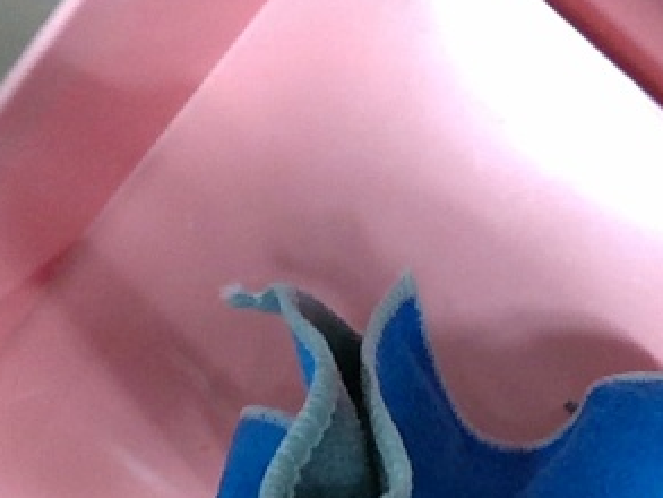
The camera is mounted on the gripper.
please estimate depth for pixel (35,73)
Depth: 0.248 meters.
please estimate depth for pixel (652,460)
Depth: 0.203 meters.
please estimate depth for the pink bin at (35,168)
Depth: 0.287 meters.
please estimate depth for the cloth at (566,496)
Depth: 0.193 meters.
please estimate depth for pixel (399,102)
Depth: 0.320 meters.
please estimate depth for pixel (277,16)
Depth: 0.327 meters.
